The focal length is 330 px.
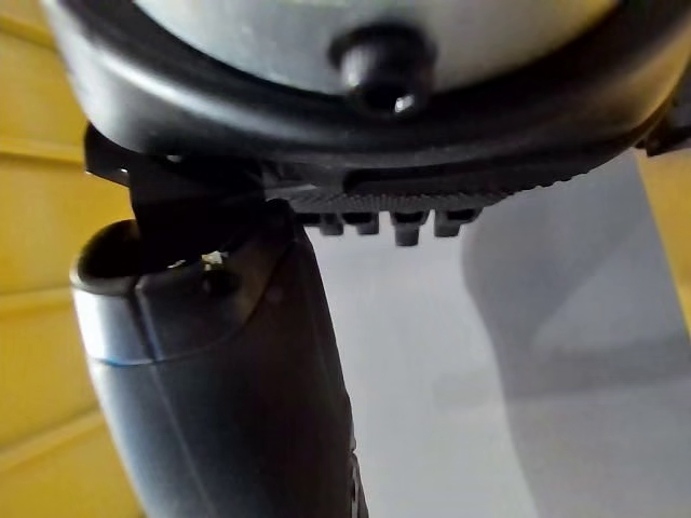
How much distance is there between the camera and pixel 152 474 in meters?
0.06

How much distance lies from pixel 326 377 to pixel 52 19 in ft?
0.25

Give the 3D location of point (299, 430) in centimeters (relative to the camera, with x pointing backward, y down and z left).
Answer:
(-6.6, 3.4, 1.1)

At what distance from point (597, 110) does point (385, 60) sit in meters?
0.03

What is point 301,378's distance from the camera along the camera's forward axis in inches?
2.59

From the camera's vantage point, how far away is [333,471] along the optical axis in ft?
0.24

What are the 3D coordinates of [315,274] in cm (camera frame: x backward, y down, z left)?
(-7.0, 0.2, 0.8)

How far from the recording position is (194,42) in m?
0.06

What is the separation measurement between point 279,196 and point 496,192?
0.04m

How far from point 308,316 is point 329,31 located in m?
0.05

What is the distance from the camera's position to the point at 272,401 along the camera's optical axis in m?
0.06

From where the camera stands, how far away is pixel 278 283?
0.202ft

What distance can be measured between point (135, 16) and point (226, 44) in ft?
0.04

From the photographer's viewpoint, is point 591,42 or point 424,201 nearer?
point 591,42

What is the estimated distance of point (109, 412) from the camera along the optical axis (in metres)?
0.06

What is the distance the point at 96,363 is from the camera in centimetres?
5.5

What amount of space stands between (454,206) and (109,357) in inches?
2.77

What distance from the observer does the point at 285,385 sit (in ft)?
0.21

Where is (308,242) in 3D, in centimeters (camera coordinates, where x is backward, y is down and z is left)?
(-7.0, -0.5, 0.9)
